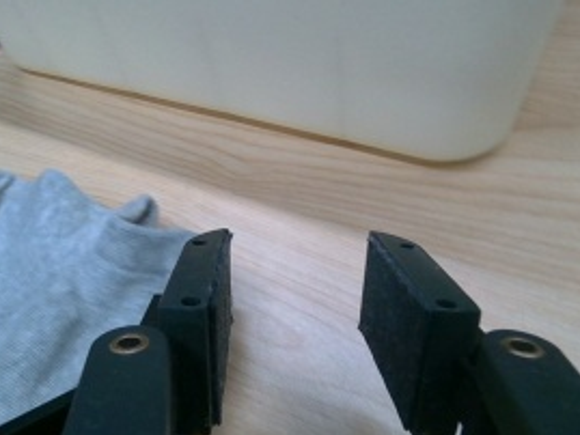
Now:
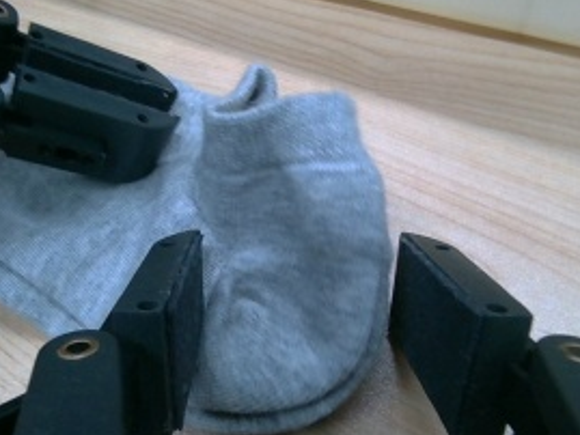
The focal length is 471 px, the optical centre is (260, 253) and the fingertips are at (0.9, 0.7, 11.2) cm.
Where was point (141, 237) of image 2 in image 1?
[21, 315]
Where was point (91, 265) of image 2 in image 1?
out of view
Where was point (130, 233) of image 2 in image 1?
[15, 315]
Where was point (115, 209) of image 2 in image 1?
[4, 300]
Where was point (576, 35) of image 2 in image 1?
[381, 142]
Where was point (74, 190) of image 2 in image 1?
out of view
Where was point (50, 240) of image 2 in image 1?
out of view
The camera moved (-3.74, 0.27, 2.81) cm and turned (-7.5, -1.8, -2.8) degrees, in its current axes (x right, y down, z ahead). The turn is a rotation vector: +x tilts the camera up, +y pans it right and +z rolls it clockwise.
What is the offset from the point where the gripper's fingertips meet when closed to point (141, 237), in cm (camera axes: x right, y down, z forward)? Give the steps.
Match in image 1: (21, 315)
Lens distortion: small
With the camera's turn undone = (21, 315) rotated by (7.5, 1.8, 2.8) degrees = (40, 241)
Shift in x = 40 − 141 = -101 px
Pixels from centre = 40 − 260 = -220 px
Depth = (focal length × move right − pixels from centre × move ahead) / shift = (471 × (-3.74) − (-220) × 2.81) / (-101) = (-1761.54 − (-618.2)) / (-101) = -1143.34 / (-101) = 11.3 cm
Right of the camera = (x − centre x) × depth / focal length = (141 − 260) × 11.3 / 471 = -2.9 cm
Down from the camera = (y − centre y) × depth / focal length = (237 − 253) × 11.3 / 471 = -0.4 cm
Offset = (right, down, depth) − fingertips = (-2.9, -0.4, 11.3) − (0.9, 0.7, 11.2) = (-3.8, -1.1, 0.1) cm
Would closing now pinch that exact spot? maybe
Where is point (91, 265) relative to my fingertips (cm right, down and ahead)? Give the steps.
Match in image 1: out of view, so can't triangulate
Depth ≈ 11.1 cm
Right of the camera = (x − centre x) × depth / focal length = (91 − 260) × 11.1 / 471 = -4.0 cm
Down from the camera = (y − centre y) × depth / focal length = (265 − 253) × 11.1 / 471 = 0.3 cm
Offset = (right, down, depth) − fingertips = (-4.0, 0.3, 11.1) − (0.9, 0.7, 11.2) = (-4.9, -0.4, -0.1) cm
Would closing now pinch that exact spot? maybe
